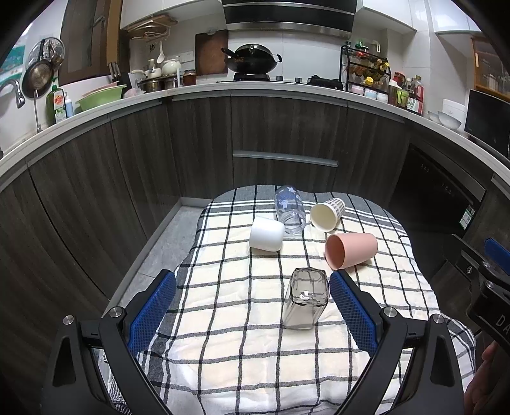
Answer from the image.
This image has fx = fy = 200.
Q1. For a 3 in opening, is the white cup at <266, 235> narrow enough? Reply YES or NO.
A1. YES.

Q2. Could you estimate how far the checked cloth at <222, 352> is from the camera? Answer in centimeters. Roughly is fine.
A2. 24

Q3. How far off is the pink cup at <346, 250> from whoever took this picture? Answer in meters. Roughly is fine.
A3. 0.33

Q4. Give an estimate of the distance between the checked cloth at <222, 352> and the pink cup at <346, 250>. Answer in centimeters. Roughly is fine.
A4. 28

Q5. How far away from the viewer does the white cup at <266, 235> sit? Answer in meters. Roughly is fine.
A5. 0.38

